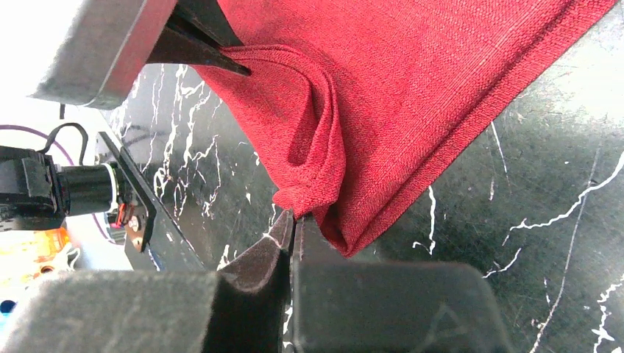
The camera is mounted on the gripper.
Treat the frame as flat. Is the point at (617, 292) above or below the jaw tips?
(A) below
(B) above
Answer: A
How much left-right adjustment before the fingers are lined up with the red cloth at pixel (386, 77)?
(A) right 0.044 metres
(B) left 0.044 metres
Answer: A
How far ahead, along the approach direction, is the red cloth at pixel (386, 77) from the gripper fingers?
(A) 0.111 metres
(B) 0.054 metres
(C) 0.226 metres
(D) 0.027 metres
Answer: B
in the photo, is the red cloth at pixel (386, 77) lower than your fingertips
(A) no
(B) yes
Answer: A
